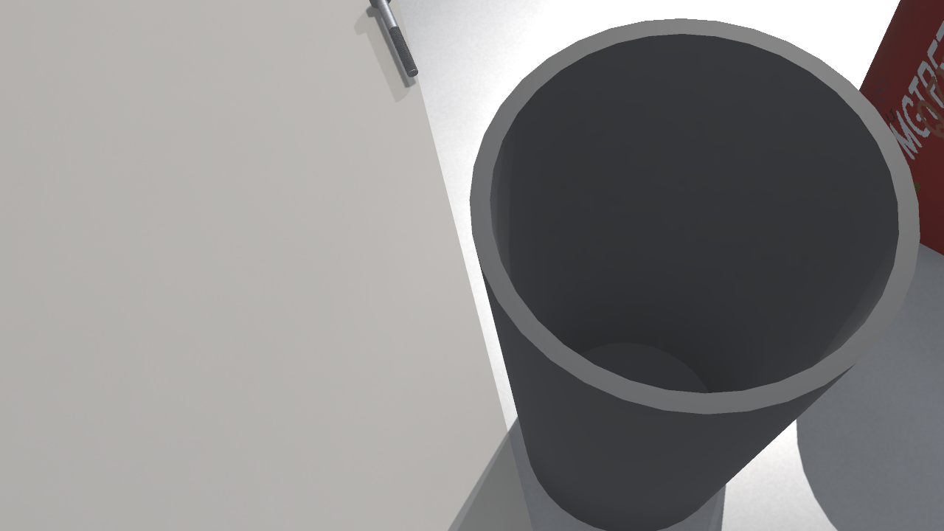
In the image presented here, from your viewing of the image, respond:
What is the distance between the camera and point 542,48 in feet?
1.083

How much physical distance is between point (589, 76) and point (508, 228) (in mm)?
28

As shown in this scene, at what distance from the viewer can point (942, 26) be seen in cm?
24.9

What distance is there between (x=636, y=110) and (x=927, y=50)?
79 mm

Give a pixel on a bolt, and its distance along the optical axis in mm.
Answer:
(396, 36), 327 mm

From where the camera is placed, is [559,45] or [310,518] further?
[559,45]

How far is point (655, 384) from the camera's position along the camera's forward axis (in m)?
0.286

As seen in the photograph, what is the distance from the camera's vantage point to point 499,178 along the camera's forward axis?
0.195 metres

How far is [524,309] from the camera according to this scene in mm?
180

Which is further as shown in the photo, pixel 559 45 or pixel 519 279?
pixel 559 45

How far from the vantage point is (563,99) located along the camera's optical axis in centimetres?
20.4

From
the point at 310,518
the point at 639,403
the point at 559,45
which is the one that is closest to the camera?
the point at 639,403

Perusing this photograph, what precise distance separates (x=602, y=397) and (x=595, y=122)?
2.23 inches

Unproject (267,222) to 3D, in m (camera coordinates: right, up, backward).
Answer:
(-0.050, 0.010, -0.309)

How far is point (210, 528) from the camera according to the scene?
0.277 m

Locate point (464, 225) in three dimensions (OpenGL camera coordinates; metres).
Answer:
(-0.002, 0.010, -0.308)

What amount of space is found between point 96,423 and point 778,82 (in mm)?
172

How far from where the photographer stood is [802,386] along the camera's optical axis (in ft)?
0.572
